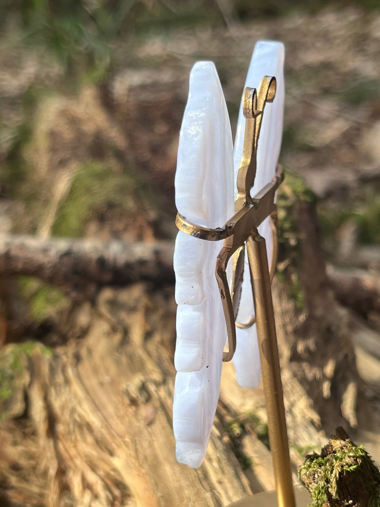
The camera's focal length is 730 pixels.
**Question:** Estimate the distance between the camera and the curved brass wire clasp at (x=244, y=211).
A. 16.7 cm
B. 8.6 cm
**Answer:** A

